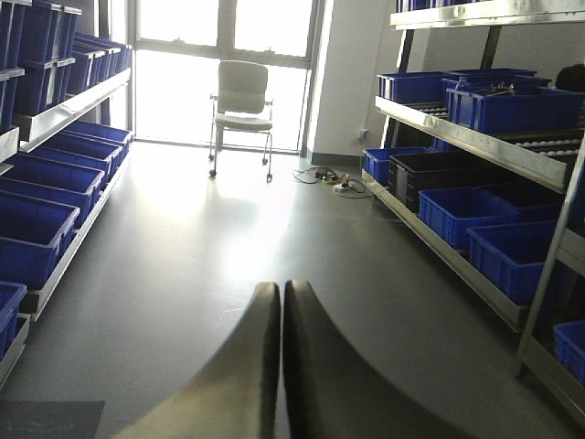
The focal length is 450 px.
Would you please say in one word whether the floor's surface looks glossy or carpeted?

Glossy

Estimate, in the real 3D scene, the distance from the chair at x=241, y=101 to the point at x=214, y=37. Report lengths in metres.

0.80 metres

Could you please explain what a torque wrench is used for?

A torque wrench is used to tighten a bolt or nut to a specific torque.

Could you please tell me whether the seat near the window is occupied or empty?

It is empty.

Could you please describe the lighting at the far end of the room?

It is very bright there, with strong daylight making the windows look washed out.

